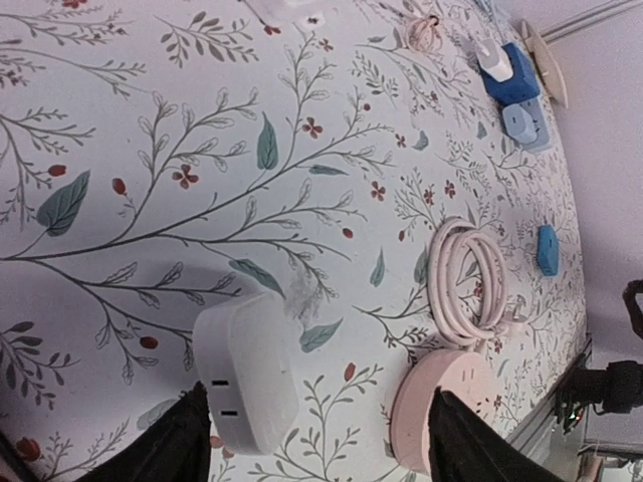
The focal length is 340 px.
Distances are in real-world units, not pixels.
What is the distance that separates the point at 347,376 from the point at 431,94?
257 millimetres

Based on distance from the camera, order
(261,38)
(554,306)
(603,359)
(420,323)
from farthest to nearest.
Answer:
(603,359)
(554,306)
(420,323)
(261,38)

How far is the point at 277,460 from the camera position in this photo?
6.26 inches

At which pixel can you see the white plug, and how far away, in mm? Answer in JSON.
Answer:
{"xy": [492, 58], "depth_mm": 327}

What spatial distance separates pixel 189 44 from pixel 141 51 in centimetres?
2.9

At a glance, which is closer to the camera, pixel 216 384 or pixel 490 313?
pixel 216 384

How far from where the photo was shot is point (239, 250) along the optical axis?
0.550 feet

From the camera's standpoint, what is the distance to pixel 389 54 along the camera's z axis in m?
0.267

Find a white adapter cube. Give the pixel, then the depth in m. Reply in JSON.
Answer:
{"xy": [246, 377], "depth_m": 0.116}

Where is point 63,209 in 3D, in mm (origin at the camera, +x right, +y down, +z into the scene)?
(-111, -12, 121)

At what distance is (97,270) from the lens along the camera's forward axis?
4.98 inches

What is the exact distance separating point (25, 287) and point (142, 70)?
0.119 meters

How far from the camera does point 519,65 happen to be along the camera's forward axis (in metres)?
0.338

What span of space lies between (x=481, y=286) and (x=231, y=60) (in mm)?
280

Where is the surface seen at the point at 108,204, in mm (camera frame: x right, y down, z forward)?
(-94, -14, 133)

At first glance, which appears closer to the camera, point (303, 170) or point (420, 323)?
point (303, 170)

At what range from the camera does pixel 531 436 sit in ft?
1.147

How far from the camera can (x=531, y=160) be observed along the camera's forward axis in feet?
1.463

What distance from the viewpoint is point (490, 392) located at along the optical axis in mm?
237
